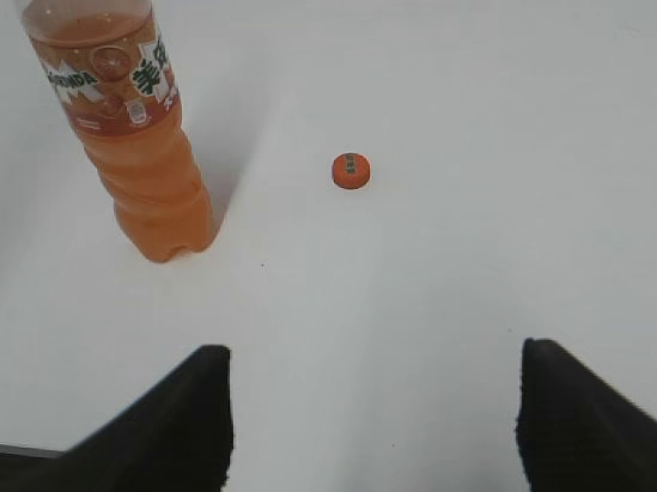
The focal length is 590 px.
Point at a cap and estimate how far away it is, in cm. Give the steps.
Pixel: (351, 170)
Edges: (332, 171), (370, 171)
Size in the image = 370 - 332 = 38 px
True size ≈ 3.0 cm
Depth = focal length * true size / size in the image = 590 * 3.0 / 38 = 46.6 cm
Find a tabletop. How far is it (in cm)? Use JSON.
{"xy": [503, 180], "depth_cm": 47.5}
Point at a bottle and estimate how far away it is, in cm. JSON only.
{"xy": [126, 132], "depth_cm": 32.3}
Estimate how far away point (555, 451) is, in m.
0.10
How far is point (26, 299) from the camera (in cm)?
38.9
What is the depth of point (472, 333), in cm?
38.9
